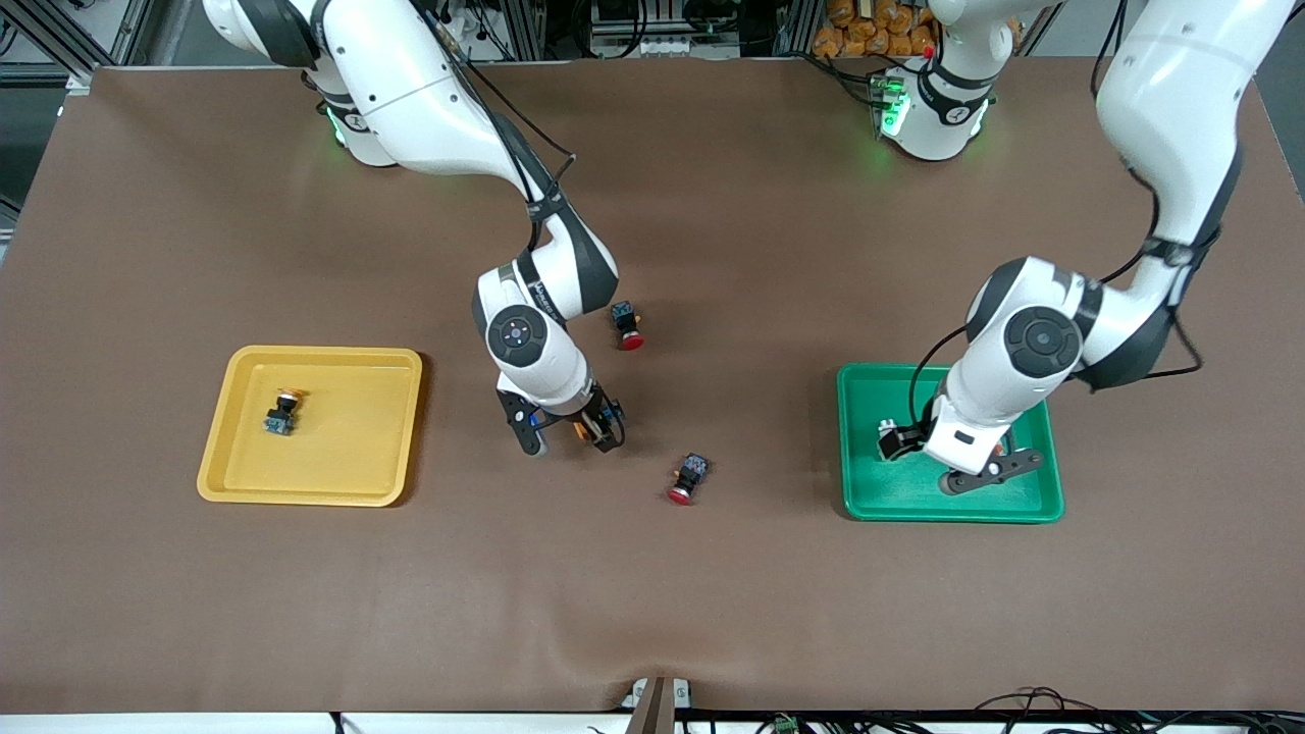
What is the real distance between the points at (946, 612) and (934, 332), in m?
0.45
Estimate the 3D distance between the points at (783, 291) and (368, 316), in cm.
73.4
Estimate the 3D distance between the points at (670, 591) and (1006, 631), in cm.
49.6
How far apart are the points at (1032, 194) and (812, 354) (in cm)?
53.5
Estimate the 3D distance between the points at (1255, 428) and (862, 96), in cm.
87.7
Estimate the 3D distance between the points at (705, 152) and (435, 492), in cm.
78.6
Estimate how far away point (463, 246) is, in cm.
121.8
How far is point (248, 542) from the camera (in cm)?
104.2
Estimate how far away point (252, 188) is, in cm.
127.2
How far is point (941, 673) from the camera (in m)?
0.96
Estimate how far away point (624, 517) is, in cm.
104.3
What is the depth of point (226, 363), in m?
1.13
